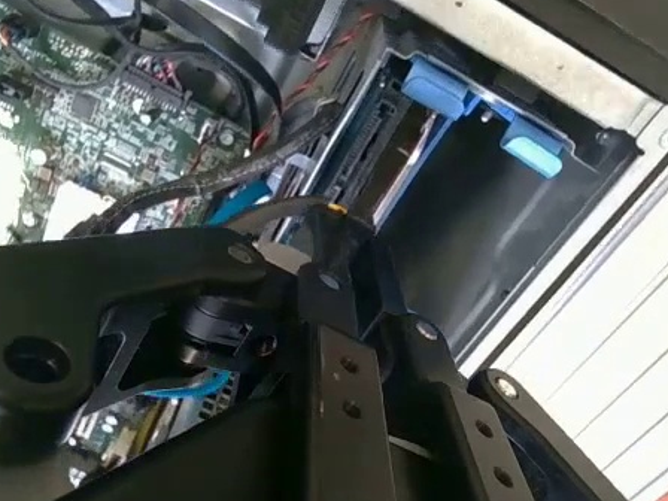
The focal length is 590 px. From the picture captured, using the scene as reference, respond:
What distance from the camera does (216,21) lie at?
0.938 ft

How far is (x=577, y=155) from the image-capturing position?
0.162 metres

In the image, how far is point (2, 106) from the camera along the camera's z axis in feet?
0.998

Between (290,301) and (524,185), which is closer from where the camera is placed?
(290,301)

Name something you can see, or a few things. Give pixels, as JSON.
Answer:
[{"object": "black sleeved wire", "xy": [155, 197]}]

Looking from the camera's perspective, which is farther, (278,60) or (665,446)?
(665,446)

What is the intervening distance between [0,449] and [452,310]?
16.8cm

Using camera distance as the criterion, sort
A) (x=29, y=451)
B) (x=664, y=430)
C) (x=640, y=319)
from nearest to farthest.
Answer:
(x=29, y=451) → (x=640, y=319) → (x=664, y=430)

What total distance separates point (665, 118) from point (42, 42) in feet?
0.902

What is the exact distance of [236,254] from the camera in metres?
0.111

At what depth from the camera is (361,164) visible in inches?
6.73

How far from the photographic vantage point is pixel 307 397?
0.271 ft

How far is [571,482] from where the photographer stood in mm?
100

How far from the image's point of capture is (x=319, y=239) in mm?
141

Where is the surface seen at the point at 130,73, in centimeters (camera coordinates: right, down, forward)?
(-10.0, -8.6, 29.0)

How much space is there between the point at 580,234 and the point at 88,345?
0.130m

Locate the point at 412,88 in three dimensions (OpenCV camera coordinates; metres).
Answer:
(0.020, -0.040, 0.150)

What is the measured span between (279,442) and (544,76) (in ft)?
0.343
